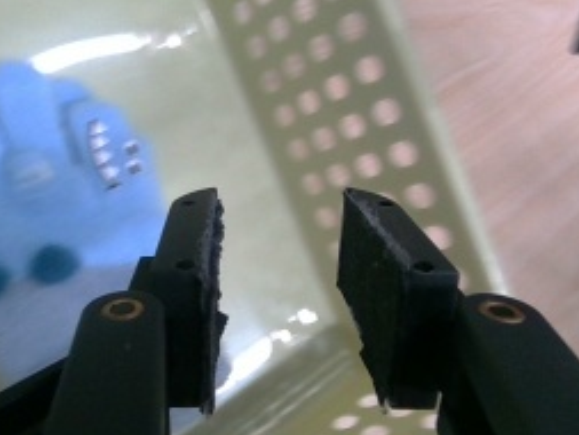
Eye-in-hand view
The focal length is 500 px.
Which has more distance from the camera: the spot at pixel x=566, y=120 or the basket wall at x=323, y=72? Return JSON. Answer: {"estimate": "spot at pixel x=566, y=120"}
please estimate depth for the spot at pixel x=3, y=298
Give it in millimetres. Return JSON. Answer: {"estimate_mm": 139}
From the camera, how far is the spot at pixel x=564, y=78 in millimetres? Return JSON. Answer: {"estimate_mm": 392}
At what distance from the camera does the spot at pixel x=367, y=17 appear in millimetres? Return JSON. Answer: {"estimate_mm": 162}
